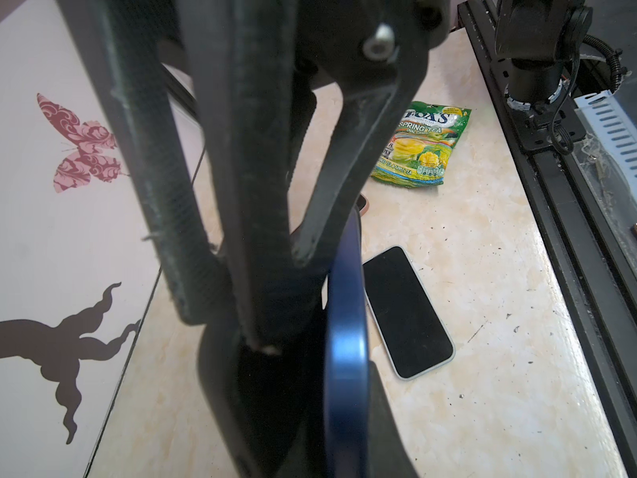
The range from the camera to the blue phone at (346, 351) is 0.045 m.
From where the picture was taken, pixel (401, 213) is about 0.399 m away.
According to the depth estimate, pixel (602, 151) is 0.290 m from the camera.
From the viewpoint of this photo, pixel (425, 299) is 0.323 m away.
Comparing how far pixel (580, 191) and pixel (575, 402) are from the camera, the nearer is pixel (575, 402).
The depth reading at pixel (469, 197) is 0.355 m.
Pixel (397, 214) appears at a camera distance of 0.400 m.
